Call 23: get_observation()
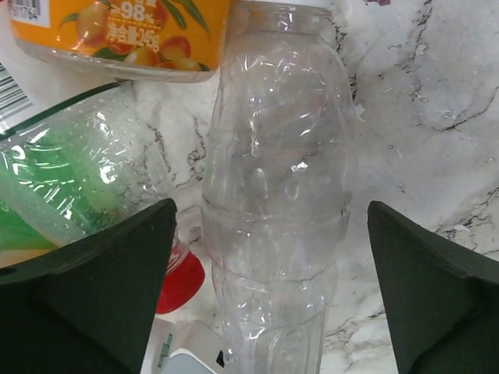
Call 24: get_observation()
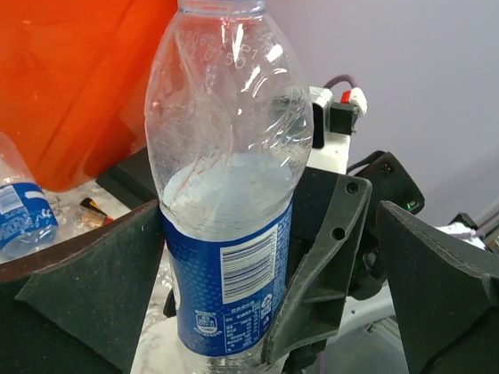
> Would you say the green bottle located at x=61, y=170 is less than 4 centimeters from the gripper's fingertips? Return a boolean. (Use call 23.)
False
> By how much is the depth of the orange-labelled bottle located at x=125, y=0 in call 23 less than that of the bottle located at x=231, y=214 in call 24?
2.4 centimeters.
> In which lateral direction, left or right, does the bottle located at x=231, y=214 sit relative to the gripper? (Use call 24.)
Left.
